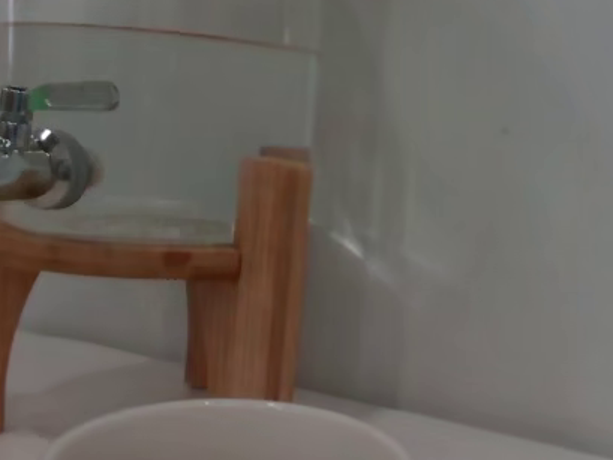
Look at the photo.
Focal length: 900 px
What depth does the camera see pixel (478, 12) at? Its depth is about 46.8 centimetres.
What's the camera's distance to pixel (32, 246)? Its depth is about 38.6 centimetres.
camera to pixel (385, 342) distance pls Close to 52.0 centimetres.
Under 30 centimetres from the camera, pixel (3, 274)? Reply YES or NO. NO.
Estimate the camera's range to pixel (463, 330). Its depth is about 49.6 centimetres.
Range to pixel (5, 66)? About 40.4 centimetres.
What's the depth to pixel (156, 69)? The camera is 39.0 centimetres from pixel (156, 69).
